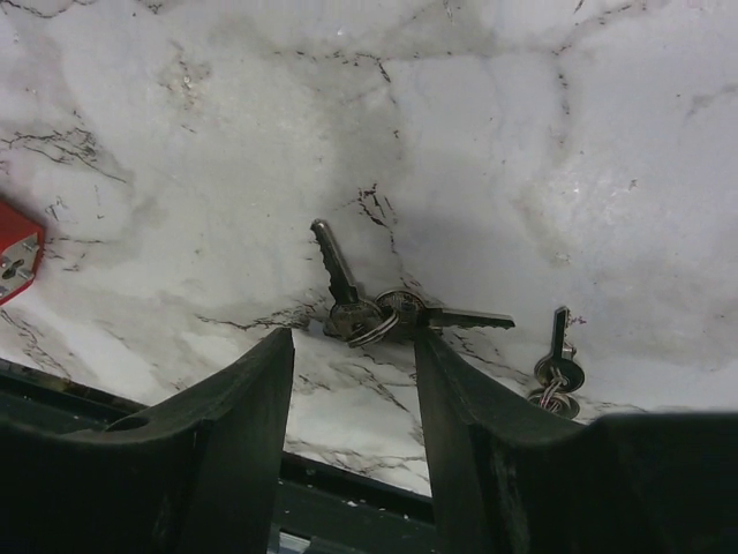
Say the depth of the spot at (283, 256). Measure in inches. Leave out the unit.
5.7
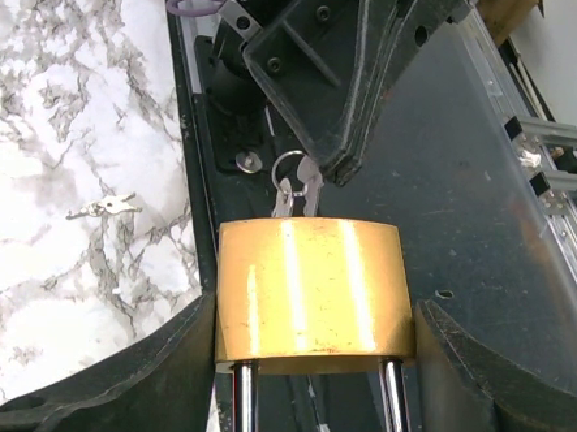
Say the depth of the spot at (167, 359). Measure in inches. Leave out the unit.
3.9
